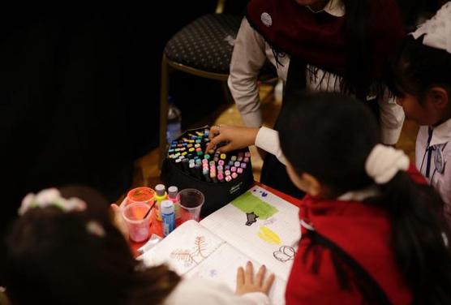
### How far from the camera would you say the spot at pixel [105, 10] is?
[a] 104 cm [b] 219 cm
b

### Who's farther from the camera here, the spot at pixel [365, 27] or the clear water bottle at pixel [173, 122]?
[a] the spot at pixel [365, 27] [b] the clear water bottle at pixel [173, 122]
b

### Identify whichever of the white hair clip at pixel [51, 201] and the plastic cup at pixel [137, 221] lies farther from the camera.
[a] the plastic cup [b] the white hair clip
a

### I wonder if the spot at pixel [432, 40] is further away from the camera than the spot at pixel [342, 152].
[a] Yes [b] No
a

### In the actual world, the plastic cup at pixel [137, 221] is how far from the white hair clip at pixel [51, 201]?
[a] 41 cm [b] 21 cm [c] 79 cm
a

